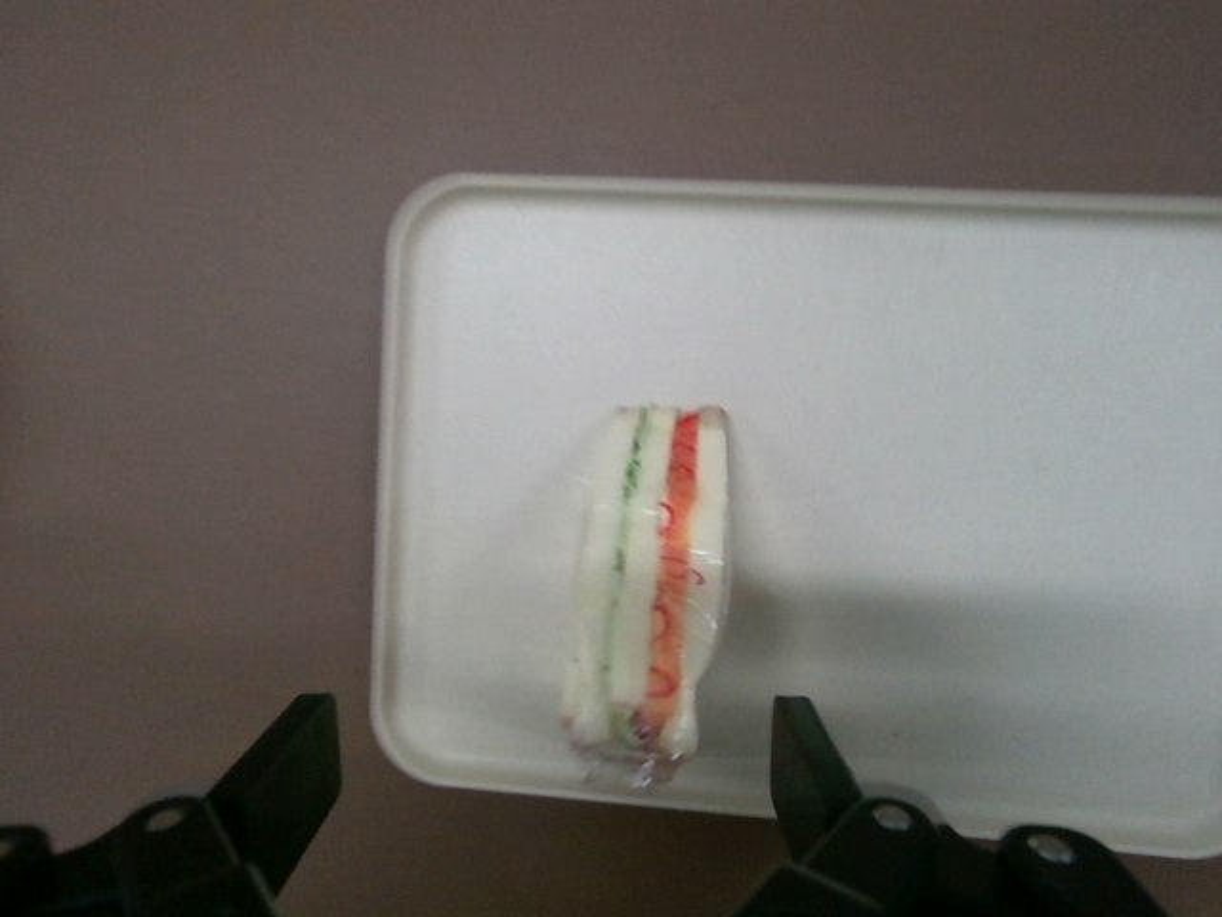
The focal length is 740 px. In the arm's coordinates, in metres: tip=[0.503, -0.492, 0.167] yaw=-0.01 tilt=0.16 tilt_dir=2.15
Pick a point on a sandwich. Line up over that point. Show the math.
Sandwich: pixel (650, 595)
Where the gripper would land: (598, 622)
Error right in the picture ≈ 0.016 m
Error up in the picture ≈ 0.007 m
Picture right, in the arm's axes = (cos(yaw), sin(yaw)) = (cos(-0.01), sin(-0.01)) = (1.000, -0.010)
Picture up, in the arm's axes = (-sin(yaw), cos(yaw)) = (0.010, 1.000)
Move = error right × picture right + error up × picture up = 0.016 × (1.000, -0.010) + 0.007 × (0.010, 1.000) = (0.016, 0.007) m
New position = tip + move = (0.503, -0.492) + (0.016, 0.007) = (0.519, -0.485) m
Length of the move = √(0.016² + 0.007²) = 0.017 m
Lined up to begin with (within 0.02 m)? 0.017 < 0.02, so yes
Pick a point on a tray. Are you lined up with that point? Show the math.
Tray: pixel (953, 383)
Where the gripper would land: (598, 622)
Error right in the picture ≈ 0.140 m
Error up in the picture ≈ 0.081 m
Picture right, in the arm's axes = (cos(yaw), sin(yaw)) = (cos(-0.01), sin(-0.01)) = (1.000, -0.010)
Picture up, in the arm's axes = (-sin(yaw), cos(yaw)) = (0.010, 1.000)
Move = error right × picture right + error up × picture up = 0.140 × (1.000, -0.010) + 0.081 × (0.010, 1.000) = (0.141, 0.080) m
New position = tip + move = (0.503, -0.492) + (0.141, 0.080) = (0.644, -0.412) m
Length of the move = √(0.141² + 0.080²) = 0.162 m
Lined up (within 0.02 m)? 0.162 ≥ 0.02, so no
